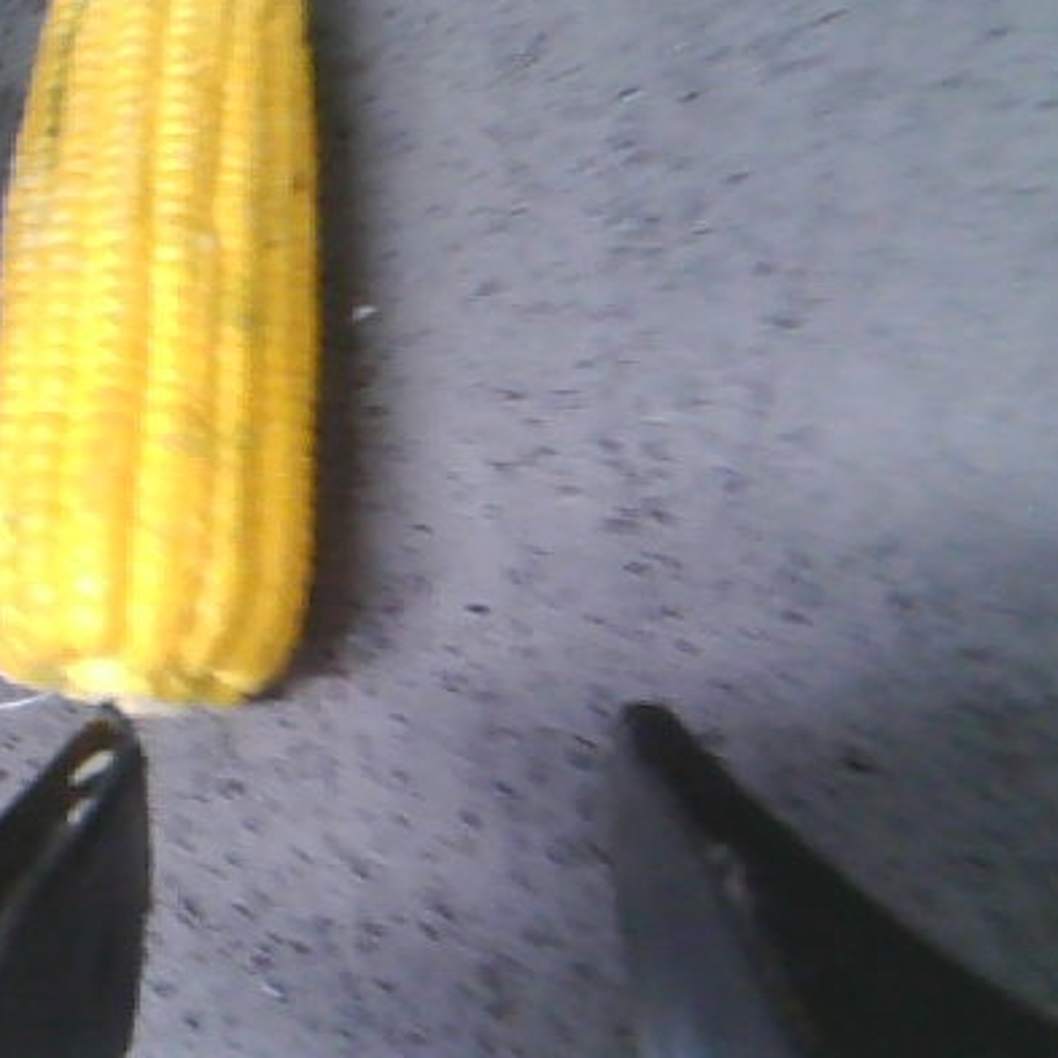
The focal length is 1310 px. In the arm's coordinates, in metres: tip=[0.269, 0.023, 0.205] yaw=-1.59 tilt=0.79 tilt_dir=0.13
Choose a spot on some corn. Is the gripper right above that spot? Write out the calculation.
Corn: pixel (141, 469)
Spot straight below the gripper: (474, 900)
Offset right in the image: about -0.038 m
Offset up in the image: about 0.053 m
Image right, in the arm's axes = (cos(yaw), sin(yaw)) = (cos(-1.59), sin(-1.59)) = (-0.019, -1.000)
Image up, in the arm's axes = (-sin(yaw), cos(yaw)) = (1.000, -0.019)
Move = offset right * image right + offset up * image up = -0.038 * (-0.019, -1.000) + 0.053 * (1.000, -0.019) = (0.054, 0.037) m
Target = tip + move = (0.269, 0.023) + (0.054, 0.037) = (0.323, 0.060) m
Distance to move = sqrt(0.054^2 + 0.037^2) = 0.065 m
Lined up (within 0.02 m)? 0.065 >= 0.02, so no
